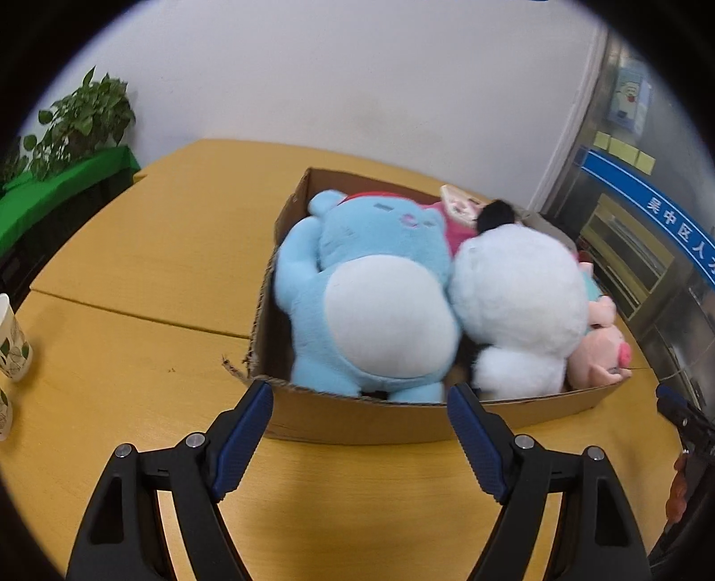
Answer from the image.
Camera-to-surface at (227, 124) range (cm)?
69.3
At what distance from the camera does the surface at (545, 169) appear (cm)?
82.8
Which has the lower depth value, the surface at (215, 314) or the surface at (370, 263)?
surface at (370, 263)
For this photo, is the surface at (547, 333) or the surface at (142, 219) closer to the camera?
surface at (547, 333)
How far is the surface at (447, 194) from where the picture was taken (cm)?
31.6
